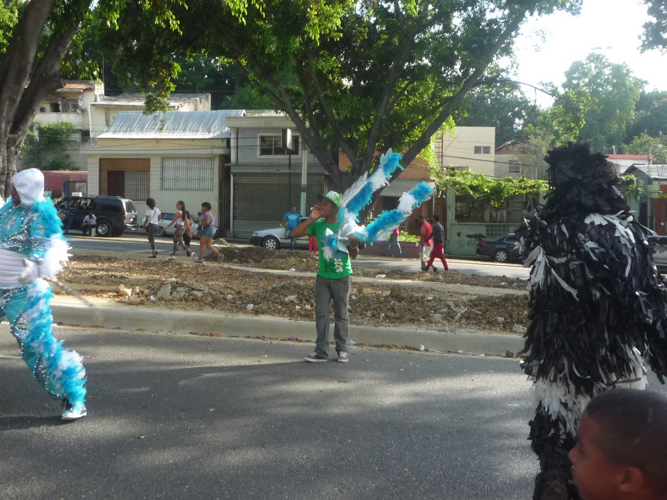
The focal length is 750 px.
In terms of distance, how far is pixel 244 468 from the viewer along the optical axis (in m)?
4.34

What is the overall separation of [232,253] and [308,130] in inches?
175

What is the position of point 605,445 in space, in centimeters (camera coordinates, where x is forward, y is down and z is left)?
(175, 44, -61)

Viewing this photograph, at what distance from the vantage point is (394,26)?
19.8m

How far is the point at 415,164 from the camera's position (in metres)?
38.6

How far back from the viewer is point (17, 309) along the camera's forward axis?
5006 millimetres

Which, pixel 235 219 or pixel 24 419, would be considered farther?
pixel 235 219

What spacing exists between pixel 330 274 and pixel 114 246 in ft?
63.7

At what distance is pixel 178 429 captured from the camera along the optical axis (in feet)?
16.4

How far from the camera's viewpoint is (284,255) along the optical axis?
2115cm

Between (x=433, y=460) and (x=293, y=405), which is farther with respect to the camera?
(x=293, y=405)

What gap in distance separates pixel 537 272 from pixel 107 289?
28.5 ft

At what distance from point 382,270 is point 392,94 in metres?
4.89

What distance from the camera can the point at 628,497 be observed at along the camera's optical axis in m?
1.75

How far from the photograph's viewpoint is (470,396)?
636 centimetres

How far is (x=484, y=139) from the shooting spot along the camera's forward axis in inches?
1834

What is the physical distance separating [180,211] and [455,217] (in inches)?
575

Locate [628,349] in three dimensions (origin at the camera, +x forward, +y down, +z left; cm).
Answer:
(350, 45, -134)

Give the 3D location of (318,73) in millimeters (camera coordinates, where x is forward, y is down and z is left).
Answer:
(20832, -4932, 419)

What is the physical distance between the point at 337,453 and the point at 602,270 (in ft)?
6.86

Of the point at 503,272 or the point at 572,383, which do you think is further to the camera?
the point at 503,272

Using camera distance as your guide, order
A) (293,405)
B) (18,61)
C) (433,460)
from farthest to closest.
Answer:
(18,61) > (293,405) > (433,460)

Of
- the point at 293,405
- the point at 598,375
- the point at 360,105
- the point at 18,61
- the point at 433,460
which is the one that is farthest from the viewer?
the point at 360,105
